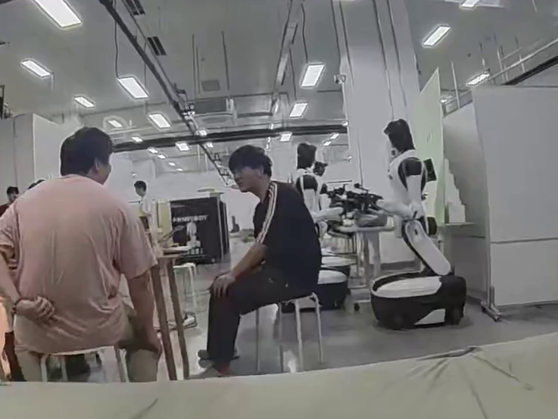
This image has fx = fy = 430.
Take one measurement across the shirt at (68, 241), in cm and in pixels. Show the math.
Actual span: about 65.4 cm
Edges: (50, 179), (99, 347)
Span in the image = sqrt((99 - 50)^2 + (347 - 179)^2) = 175 px
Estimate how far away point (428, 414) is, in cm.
75.0
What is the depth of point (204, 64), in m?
8.248
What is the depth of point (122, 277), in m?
1.665
